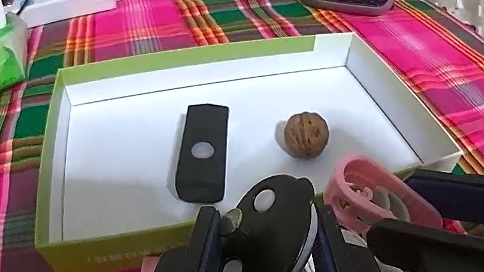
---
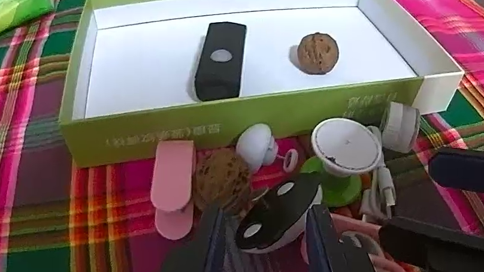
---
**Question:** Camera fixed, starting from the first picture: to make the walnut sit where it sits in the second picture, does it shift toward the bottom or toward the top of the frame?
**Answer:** toward the top

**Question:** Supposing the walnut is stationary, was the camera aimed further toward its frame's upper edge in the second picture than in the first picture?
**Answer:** no

